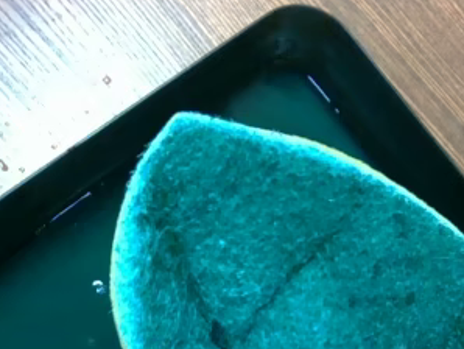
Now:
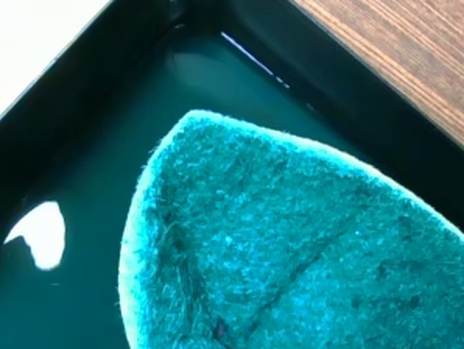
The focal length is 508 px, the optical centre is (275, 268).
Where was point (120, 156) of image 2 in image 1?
hidden
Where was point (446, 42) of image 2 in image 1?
out of view
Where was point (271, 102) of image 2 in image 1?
[334, 136]
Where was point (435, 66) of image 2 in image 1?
out of view
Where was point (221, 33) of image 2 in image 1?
[306, 75]
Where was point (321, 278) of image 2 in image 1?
moved
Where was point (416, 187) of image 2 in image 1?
hidden
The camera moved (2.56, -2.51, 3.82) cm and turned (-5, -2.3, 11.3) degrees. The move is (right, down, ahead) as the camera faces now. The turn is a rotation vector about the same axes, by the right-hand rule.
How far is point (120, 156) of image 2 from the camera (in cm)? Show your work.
Same point in image 1: hidden, so can't triangulate
Estimated depth: about 19.7 cm
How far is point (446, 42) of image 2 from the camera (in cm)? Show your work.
Same point in image 1: out of view, so can't triangulate
Estimated depth: about 23.4 cm
